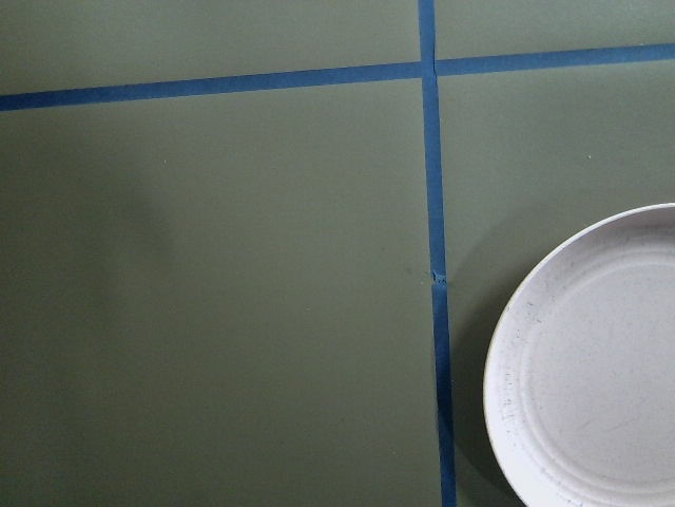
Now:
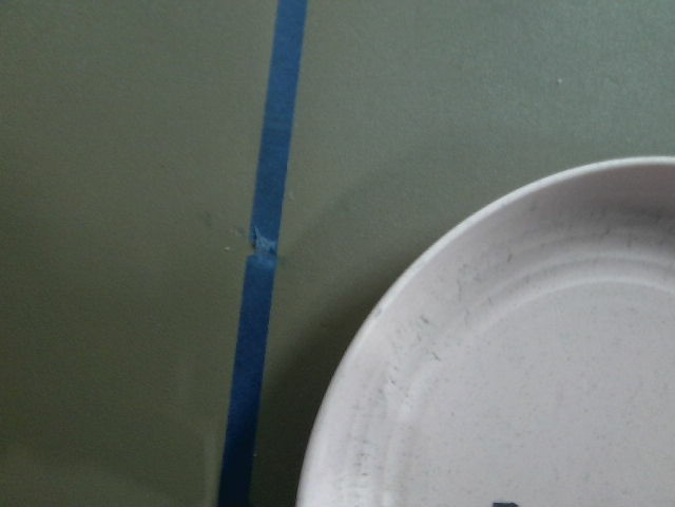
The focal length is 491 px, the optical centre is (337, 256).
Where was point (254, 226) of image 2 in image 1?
[432, 269]
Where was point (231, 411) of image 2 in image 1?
[436, 362]
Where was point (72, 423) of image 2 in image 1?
[363, 377]
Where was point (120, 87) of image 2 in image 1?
[355, 213]
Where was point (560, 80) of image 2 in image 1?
[591, 155]
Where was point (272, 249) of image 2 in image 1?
[443, 279]
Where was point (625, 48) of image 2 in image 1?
[630, 126]
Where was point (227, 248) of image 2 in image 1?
[421, 283]
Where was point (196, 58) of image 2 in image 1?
[389, 190]
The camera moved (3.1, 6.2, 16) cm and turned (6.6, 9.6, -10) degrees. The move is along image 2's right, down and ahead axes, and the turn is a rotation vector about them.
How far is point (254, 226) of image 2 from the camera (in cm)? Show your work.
In image 1: (432, 269)
Lens distortion: small
Without the rotation = (432, 269) rotated by (-6.6, -9.6, 10) degrees = (341, 334)
Disparity in y = 334 − 226 = 108 px
Pixels from centre = 334 − 256 = 78 px
Depth = (focal length × move down − pixels from centre × move ahead) ÷ disparity = (491 × 6.2 − 78 × 16) ÷ 108 = (3044.2 − 1248) ÷ 108 = 1796.2 ÷ 108 = 16.6 cm
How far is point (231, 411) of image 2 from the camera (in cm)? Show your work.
In image 1: (436, 362)
Lens distortion: small
Without the rotation = (436, 362) rotated by (-6.6, -9.6, 10) degrees = (330, 429)
Disparity in x = 330 − 231 = 99 px
Pixels from centre = 330 − 337 = -7 px
Depth = (focal length × move right − pixels from centre × move ahead) ÷ disparity = (491 × 3.1 − (-7) × 16) ÷ 99 = (1522.1 − (-112)) ÷ 99 = 1634.1 ÷ 99 = 16.5 cm
